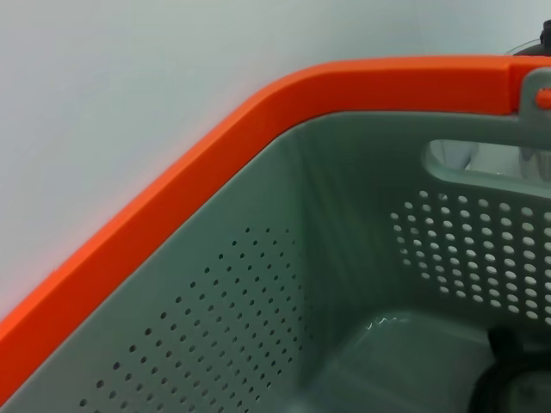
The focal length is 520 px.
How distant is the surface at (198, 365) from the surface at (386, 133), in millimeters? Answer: 153 millimeters
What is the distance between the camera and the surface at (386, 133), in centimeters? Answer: 25.9 centimeters
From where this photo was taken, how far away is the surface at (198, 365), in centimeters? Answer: 27.6 centimeters
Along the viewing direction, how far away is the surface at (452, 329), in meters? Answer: 0.342 meters
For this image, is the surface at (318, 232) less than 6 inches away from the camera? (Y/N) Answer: N
